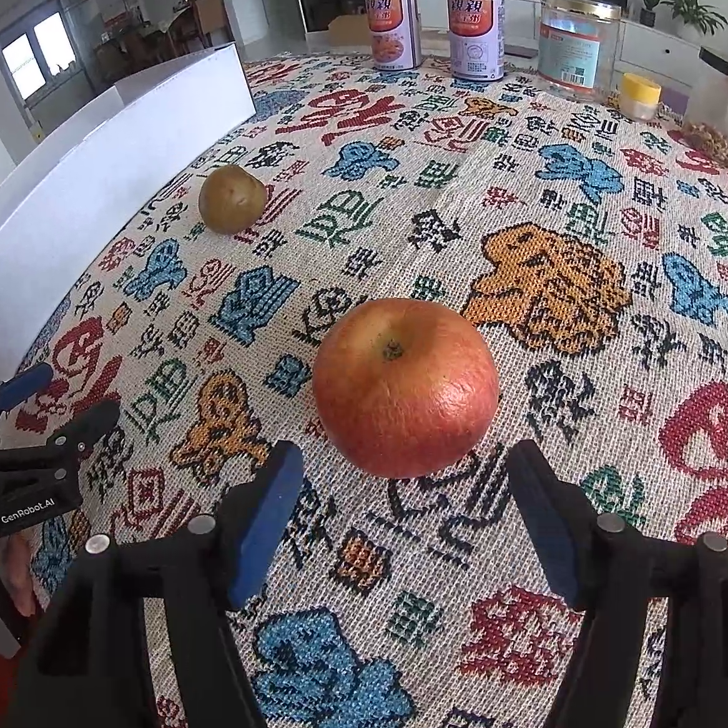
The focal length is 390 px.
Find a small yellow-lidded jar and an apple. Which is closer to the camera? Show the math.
Small yellow-lidded jar: at (638, 94), depth ≈ 28.4 cm
Apple: at (405, 376), depth ≈ 11.4 cm
Comparison: 11.4 < 28.4
Answer: apple
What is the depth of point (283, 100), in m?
0.385
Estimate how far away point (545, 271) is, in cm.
20.0
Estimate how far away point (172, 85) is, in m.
0.254
